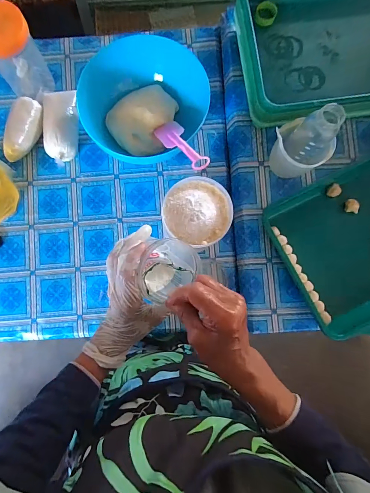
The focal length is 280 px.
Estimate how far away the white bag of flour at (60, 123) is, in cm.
59.2
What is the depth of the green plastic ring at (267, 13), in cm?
54.8
